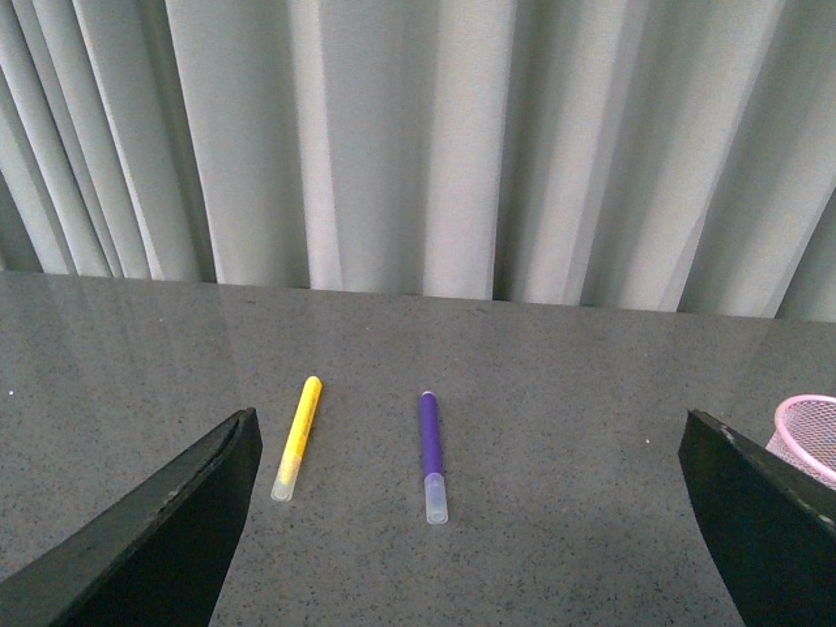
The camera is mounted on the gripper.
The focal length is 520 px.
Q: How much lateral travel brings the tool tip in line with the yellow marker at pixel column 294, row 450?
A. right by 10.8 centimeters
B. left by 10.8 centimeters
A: B
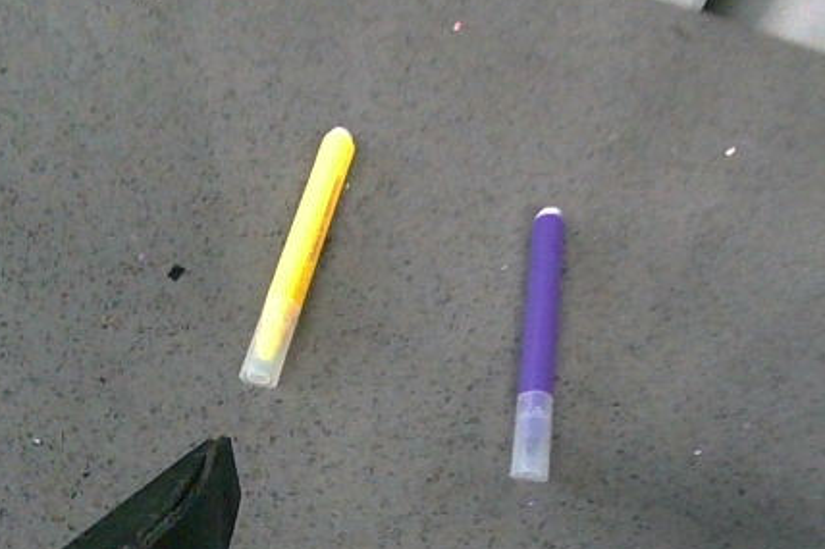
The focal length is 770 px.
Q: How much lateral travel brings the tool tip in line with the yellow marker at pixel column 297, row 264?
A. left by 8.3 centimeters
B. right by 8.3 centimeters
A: A
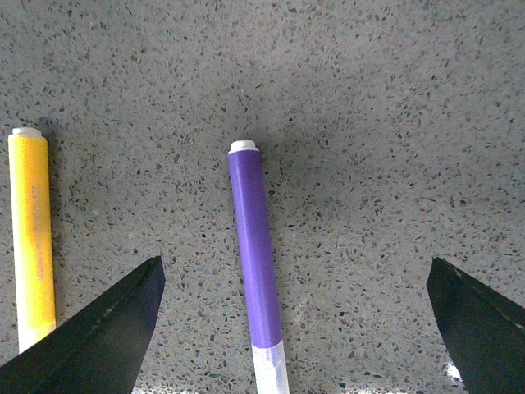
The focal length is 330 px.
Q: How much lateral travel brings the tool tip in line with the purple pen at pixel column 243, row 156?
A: left by 1.8 centimeters
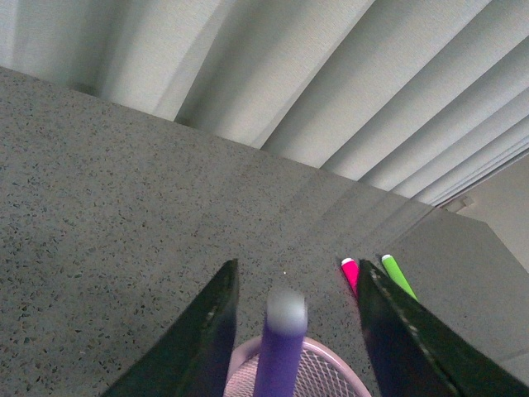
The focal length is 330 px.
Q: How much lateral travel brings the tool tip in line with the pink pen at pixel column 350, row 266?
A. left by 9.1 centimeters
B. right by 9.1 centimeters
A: B
